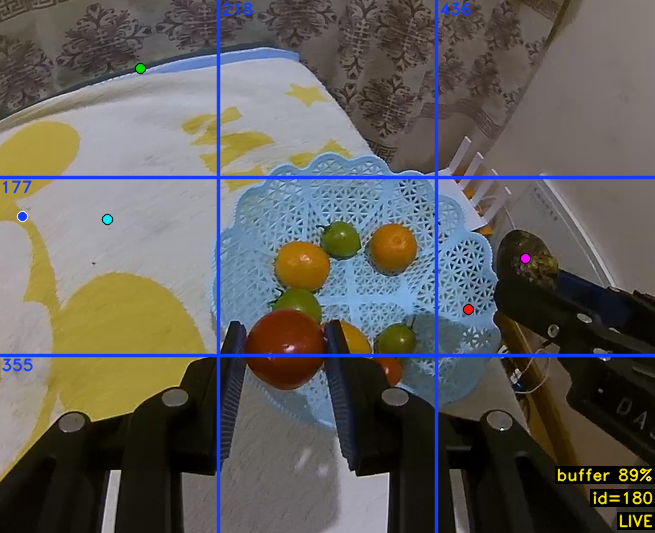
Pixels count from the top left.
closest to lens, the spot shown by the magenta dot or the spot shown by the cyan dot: spot shown by the magenta dot
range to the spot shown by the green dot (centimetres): 40.7
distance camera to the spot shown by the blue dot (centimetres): 24.9
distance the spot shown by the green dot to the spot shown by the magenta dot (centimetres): 54.2
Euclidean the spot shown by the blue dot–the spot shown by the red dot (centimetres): 42.8
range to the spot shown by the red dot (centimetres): 26.0
